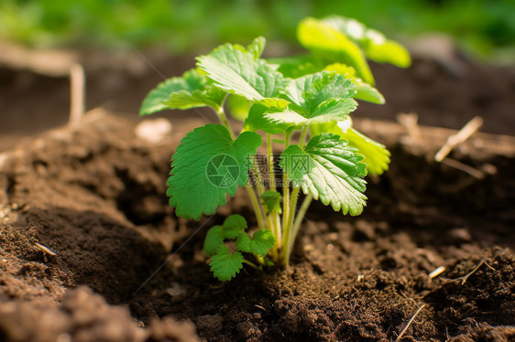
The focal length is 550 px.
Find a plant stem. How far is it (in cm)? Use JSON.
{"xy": [247, 187], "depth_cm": 28.2}
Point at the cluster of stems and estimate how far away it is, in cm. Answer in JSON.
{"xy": [290, 199], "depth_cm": 29.2}
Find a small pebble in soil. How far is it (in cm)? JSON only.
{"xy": [153, 130], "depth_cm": 42.8}
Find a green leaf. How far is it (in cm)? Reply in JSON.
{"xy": [310, 102], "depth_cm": 27.0}
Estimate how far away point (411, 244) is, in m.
0.33
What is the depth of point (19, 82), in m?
0.59
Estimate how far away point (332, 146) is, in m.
0.26
